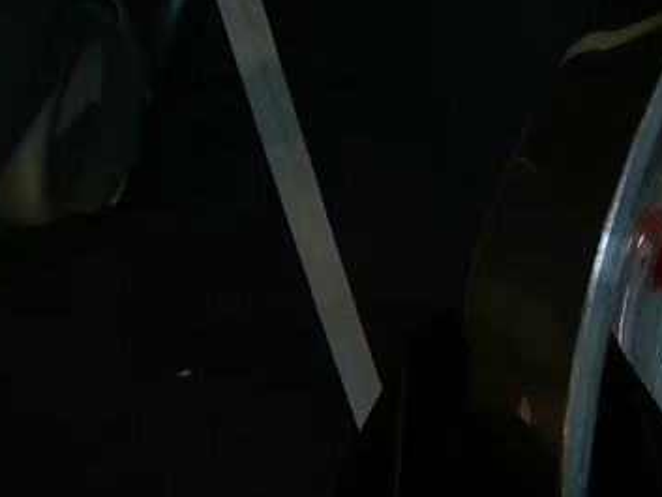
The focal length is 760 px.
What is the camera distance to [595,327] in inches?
2.57

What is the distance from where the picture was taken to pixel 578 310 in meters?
0.065

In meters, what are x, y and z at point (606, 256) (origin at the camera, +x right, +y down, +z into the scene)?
(0.024, 0.001, 0.064)

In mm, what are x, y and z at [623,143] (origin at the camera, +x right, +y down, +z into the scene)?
(25, -9, 63)

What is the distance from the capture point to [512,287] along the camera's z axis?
7.3 cm

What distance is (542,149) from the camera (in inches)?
2.88

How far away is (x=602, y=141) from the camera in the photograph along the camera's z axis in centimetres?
6.5

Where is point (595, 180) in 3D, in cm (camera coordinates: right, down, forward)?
(2.3, -0.6, 6.5)

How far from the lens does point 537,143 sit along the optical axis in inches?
2.93

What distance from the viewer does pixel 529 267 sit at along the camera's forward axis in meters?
0.071

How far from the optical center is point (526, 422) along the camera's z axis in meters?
0.071

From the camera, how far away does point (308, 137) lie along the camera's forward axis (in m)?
0.692
